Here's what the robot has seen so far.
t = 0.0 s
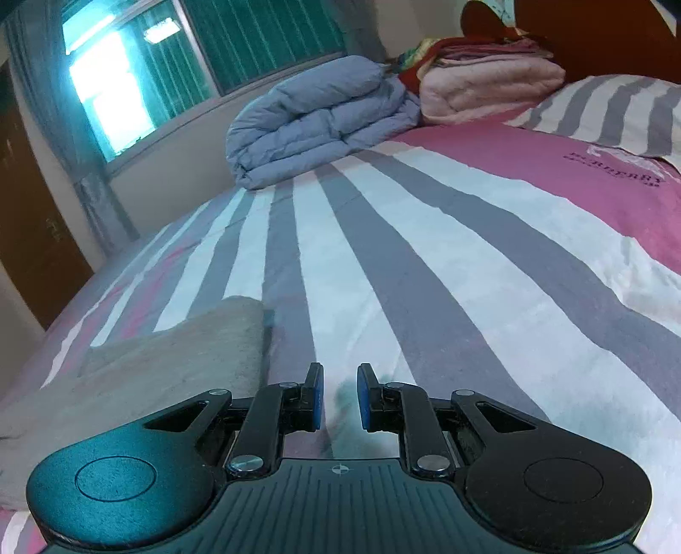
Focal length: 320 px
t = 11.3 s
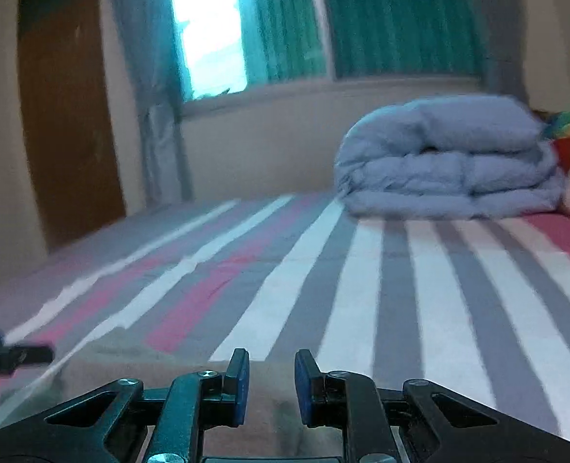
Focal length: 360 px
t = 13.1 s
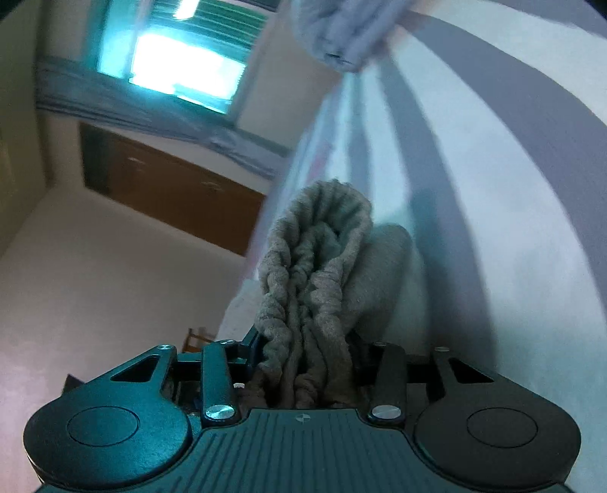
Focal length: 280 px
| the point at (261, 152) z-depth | 166.9 centimeters |
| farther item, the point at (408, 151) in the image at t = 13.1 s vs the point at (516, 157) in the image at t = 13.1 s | the point at (408, 151) in the image at t = 13.1 s |
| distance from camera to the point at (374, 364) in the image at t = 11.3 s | 29.2 centimeters |
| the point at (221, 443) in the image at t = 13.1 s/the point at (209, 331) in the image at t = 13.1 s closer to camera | the point at (221, 443) in the image at t = 13.1 s |
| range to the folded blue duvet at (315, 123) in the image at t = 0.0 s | 75.2 centimeters |
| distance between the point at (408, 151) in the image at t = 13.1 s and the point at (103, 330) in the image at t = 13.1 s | 255.0 centimeters |
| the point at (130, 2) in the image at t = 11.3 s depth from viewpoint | 146.0 centimeters |
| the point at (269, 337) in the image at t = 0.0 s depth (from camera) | 25.0 centimeters |
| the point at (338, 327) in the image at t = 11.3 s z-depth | 36.2 centimeters |
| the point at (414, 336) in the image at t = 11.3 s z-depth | 32.4 centimeters |
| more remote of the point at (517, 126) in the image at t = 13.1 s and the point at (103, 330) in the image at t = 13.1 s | the point at (103, 330) in the image at t = 13.1 s |
